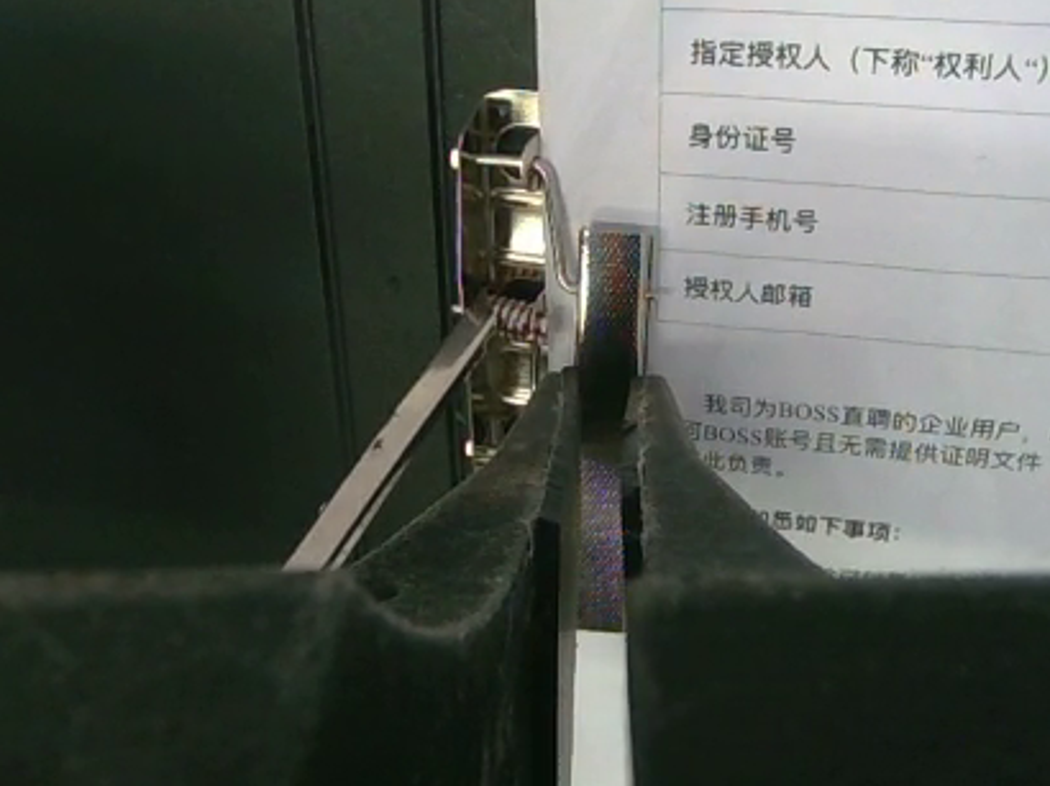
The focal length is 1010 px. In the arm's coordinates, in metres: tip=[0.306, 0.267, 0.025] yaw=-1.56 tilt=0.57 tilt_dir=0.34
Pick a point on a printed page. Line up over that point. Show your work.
Printed page: pixel (1002, 1)
Going straight down, the gripper lands at: (620, 396)
Gap right in the picture ~ 0.051 m
Gap up in the picture ~ 0.057 m
Picture right, in the arm's axes = (cos(yaw), sin(yaw)) = (cos(-1.56), sin(-1.56)) = (0.011, -1.000)
Picture up, in the arm's axes = (-sin(yaw), cos(yaw)) = (1.000, 0.011)
Move = gap right * picture right + gap up * picture up = 0.051 * (0.011, -1.000) + 0.057 * (1.000, 0.011) = (0.058, -0.050) m
Goal = tip + move = (0.306, 0.267) + (0.058, -0.050) = (0.364, 0.217) m
Length of the move = sqrt(0.058**2 + (-0.050)**2) = 0.077 m
Lined up already (within 0.02 m)? 0.077 >= 0.02, so no
